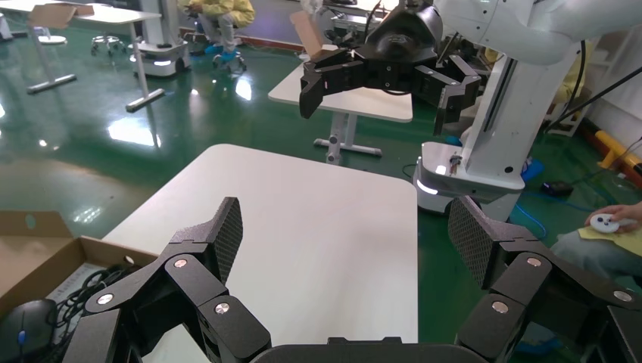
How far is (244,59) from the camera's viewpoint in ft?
14.648

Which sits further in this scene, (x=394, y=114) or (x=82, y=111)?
(x=82, y=111)

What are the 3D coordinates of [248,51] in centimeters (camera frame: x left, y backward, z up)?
(107.2, -481.6, 197.7)

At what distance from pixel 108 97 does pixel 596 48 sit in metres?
4.777

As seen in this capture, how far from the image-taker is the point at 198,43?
168.16 inches

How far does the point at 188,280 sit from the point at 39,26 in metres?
3.264

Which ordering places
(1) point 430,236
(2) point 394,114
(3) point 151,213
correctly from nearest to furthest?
(3) point 151,213
(2) point 394,114
(1) point 430,236

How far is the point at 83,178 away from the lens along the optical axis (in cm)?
193.3

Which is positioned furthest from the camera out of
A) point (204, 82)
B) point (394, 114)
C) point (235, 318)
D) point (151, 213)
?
point (204, 82)

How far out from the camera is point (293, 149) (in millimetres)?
2466

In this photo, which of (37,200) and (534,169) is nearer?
(37,200)

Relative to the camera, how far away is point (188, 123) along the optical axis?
266.9cm

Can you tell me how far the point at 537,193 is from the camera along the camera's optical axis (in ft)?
8.062

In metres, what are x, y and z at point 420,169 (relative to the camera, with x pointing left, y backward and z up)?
(-0.599, -2.000, 0.096)

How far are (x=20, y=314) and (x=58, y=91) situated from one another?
343.8cm

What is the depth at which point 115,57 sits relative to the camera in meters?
3.954

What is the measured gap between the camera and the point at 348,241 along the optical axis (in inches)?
26.65

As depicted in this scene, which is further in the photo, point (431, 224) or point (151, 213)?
point (431, 224)

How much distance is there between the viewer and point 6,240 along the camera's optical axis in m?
0.518

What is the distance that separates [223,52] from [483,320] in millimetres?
4409

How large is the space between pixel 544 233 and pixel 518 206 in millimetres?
278

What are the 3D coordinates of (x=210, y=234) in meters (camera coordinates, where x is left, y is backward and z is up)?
(0.041, -0.120, -0.018)

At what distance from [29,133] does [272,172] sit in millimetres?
2441
